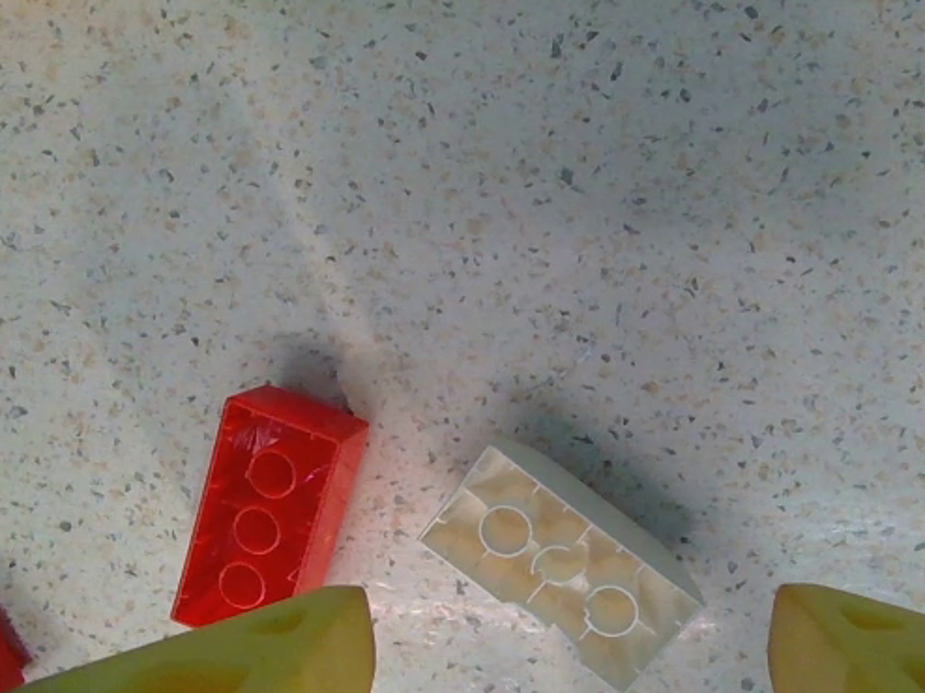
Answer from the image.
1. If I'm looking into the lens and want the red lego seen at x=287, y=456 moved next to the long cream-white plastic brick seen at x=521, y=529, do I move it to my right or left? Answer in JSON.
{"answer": "left"}
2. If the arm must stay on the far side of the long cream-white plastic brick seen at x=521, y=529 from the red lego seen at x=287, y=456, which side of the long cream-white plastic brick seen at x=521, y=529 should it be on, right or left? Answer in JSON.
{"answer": "right"}
